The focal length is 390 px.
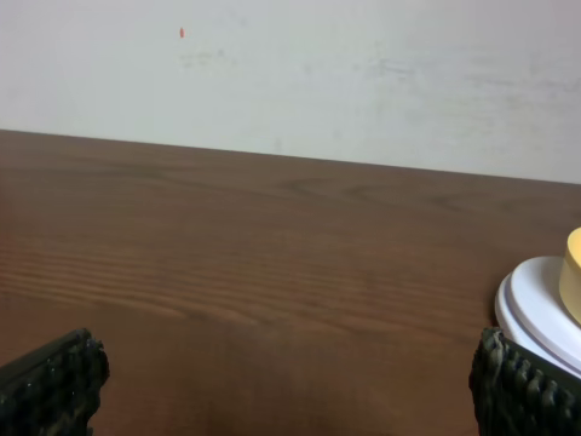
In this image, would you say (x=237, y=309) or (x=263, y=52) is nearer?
(x=237, y=309)

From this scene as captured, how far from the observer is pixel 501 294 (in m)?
0.321

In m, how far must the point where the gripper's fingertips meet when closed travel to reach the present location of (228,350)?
0.203

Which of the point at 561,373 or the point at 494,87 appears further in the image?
the point at 494,87

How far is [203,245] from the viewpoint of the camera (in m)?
0.384

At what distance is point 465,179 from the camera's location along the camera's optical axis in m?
0.556

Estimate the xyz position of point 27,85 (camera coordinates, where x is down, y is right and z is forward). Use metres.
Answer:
(-0.196, -0.389, 0.577)

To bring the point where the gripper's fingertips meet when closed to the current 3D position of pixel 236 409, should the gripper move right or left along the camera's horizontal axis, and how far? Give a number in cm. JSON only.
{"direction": "left", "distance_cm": 3.3}

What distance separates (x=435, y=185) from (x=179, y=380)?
1.344 feet

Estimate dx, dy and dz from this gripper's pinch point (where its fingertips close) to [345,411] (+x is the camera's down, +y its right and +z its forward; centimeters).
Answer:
(9.0, 3.6, 15.5)

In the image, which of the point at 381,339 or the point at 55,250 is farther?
the point at 55,250

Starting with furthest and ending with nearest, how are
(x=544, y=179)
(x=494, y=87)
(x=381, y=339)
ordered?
(x=544, y=179) > (x=494, y=87) > (x=381, y=339)

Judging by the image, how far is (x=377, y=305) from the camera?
332 millimetres

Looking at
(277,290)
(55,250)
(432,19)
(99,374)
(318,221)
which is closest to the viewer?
(99,374)

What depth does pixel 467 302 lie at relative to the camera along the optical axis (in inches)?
13.55

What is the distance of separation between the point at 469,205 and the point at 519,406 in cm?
45.3

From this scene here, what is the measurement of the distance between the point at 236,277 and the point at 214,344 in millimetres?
74

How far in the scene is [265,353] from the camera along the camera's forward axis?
283 millimetres

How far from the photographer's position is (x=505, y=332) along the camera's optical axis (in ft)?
0.983

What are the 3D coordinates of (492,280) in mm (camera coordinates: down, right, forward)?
(60, 192, 372)

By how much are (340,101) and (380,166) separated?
0.362ft

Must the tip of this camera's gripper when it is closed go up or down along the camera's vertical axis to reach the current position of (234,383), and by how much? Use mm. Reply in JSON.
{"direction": "down", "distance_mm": 76}

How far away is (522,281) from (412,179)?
25.0 centimetres

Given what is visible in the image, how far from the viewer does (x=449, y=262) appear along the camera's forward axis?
0.391m

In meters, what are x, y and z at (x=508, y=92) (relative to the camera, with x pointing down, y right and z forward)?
(-0.177, 0.309, 0.550)

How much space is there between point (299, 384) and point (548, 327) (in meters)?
0.183

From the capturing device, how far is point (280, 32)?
52.4cm
